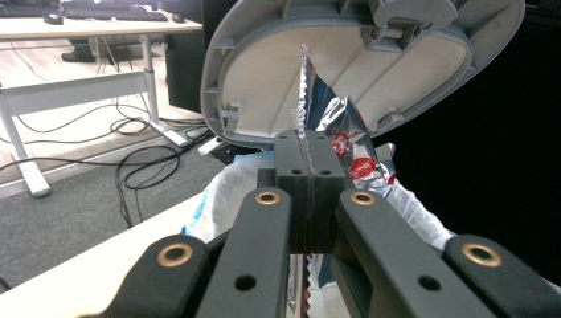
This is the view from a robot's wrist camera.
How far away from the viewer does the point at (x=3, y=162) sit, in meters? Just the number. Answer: 1.489
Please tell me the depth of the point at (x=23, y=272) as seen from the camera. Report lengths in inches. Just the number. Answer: 40.8
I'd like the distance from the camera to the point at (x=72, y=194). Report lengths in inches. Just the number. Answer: 54.3
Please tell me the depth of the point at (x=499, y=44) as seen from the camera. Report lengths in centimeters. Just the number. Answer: 17.3
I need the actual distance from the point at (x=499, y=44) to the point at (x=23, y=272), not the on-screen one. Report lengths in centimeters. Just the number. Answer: 145.5
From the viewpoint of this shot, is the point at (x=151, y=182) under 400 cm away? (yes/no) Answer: Yes.
